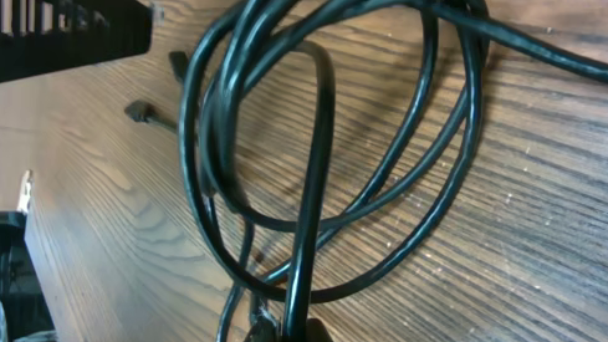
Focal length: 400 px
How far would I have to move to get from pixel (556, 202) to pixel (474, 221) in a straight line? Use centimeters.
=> 2.5 centimeters
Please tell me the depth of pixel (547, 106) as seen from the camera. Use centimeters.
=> 11.9 centimeters
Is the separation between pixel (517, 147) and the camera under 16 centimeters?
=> Yes
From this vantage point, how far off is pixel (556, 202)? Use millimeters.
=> 115 millimeters
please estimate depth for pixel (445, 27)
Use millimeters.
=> 146 millimeters
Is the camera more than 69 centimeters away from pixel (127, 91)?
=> No
